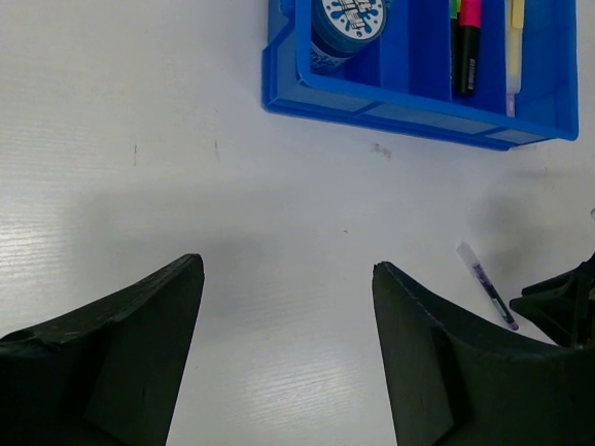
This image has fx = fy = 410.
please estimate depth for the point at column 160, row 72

32.1 centimetres

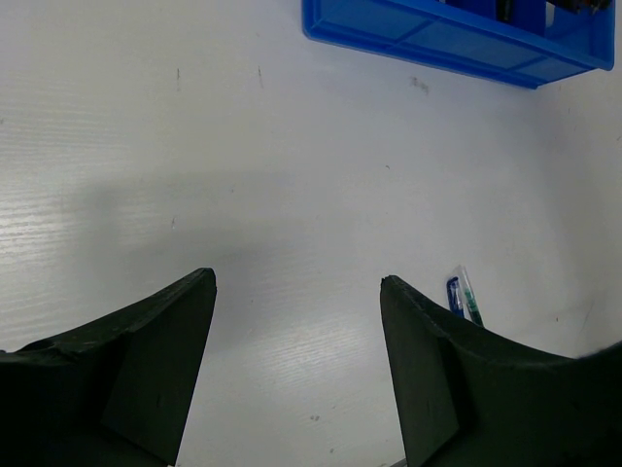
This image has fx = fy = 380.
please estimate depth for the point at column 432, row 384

8.4 centimetres

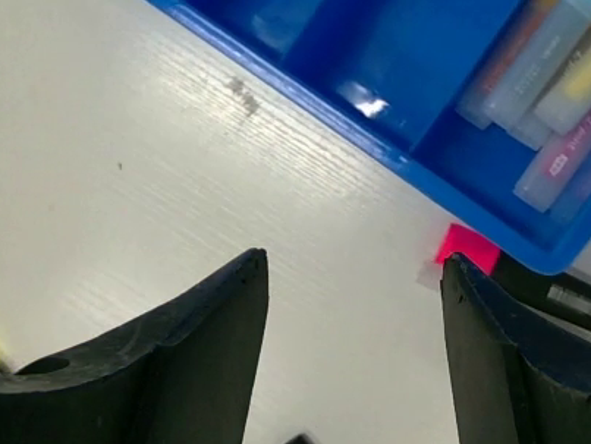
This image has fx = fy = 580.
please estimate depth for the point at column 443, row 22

33.0 centimetres

